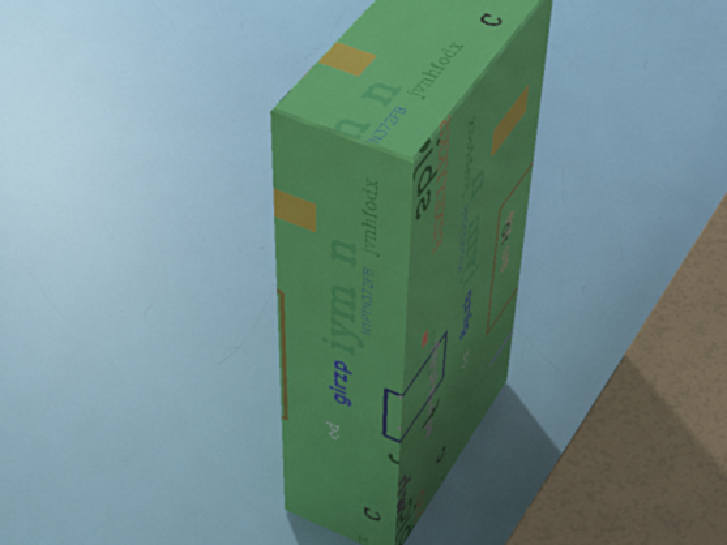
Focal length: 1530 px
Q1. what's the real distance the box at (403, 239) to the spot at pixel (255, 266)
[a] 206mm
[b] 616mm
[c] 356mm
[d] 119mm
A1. [a]

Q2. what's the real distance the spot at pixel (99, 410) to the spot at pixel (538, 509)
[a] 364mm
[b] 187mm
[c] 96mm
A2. [b]

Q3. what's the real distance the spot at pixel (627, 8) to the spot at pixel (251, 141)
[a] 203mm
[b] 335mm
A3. [a]

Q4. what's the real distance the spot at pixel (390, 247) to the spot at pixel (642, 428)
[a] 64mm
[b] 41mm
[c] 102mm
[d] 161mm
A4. [c]

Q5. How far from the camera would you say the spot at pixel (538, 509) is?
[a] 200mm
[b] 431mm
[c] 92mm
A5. [b]

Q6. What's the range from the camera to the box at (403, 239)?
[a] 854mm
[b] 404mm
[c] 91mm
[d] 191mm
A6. [b]

